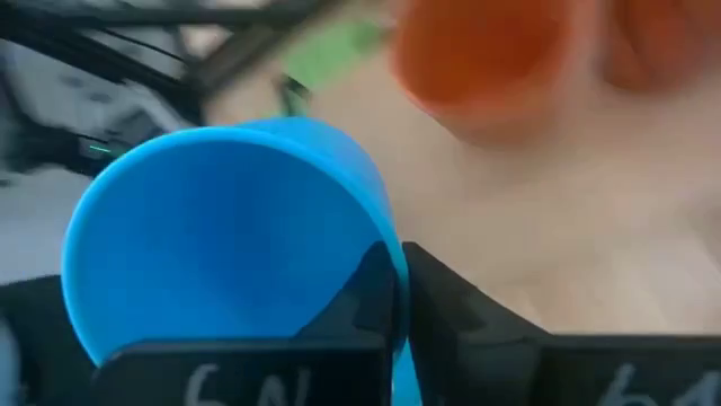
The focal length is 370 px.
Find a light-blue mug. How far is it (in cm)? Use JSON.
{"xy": [229, 221], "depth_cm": 13.4}
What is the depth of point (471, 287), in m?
0.075
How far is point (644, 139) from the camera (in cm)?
31.3
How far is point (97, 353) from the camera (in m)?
0.097
